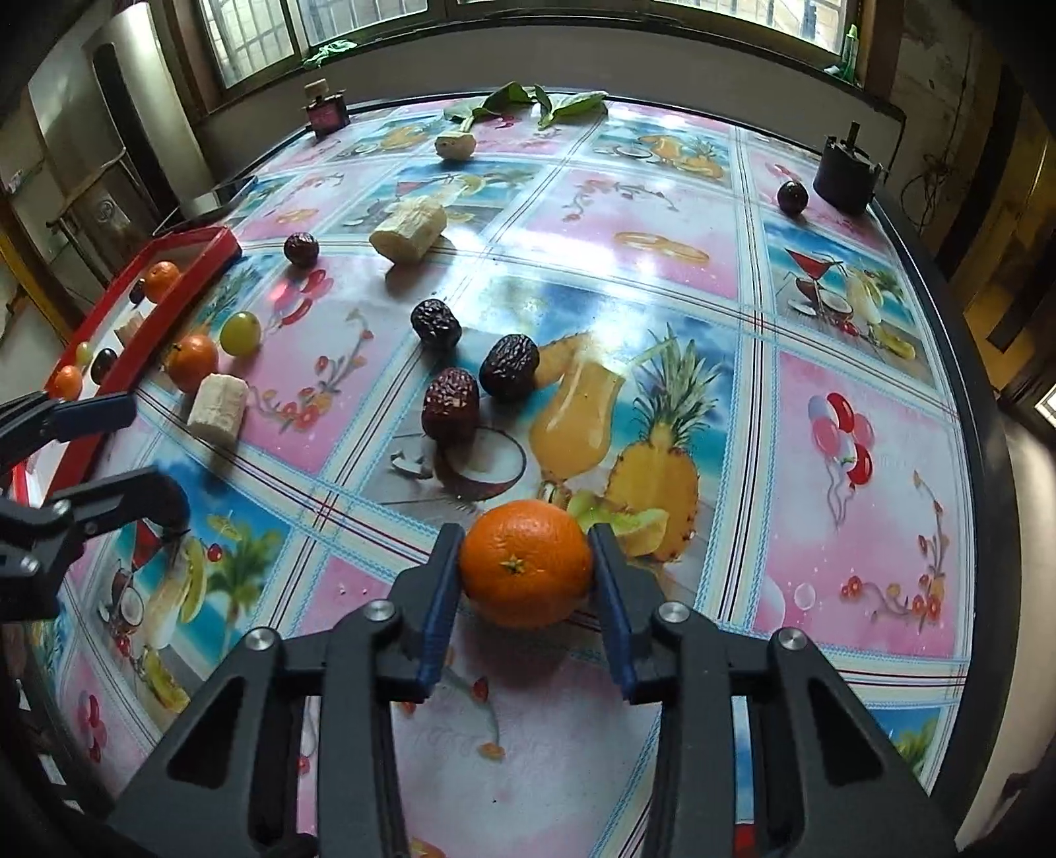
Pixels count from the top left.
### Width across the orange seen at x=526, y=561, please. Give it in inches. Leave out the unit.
1.3

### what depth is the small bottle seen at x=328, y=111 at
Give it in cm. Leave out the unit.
38.2

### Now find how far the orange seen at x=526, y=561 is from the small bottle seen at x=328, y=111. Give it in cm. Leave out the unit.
62.4

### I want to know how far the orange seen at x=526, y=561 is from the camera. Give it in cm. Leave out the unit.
9.5

